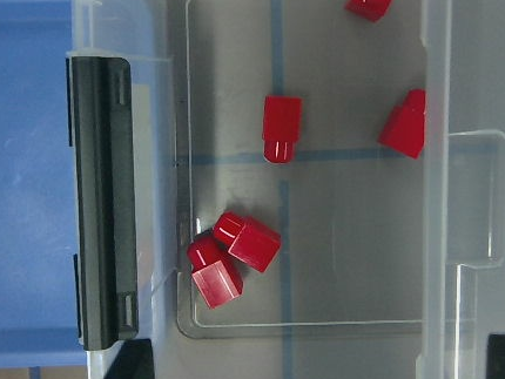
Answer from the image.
Question: Relative to the TCP, is the red block near (251, 241) off to the right? (yes/no)
Answer: no

Question: What's the approach-axis offset to the red block near (251, 241) from the fingertips (centimetres)?
Answer: 31.1 cm

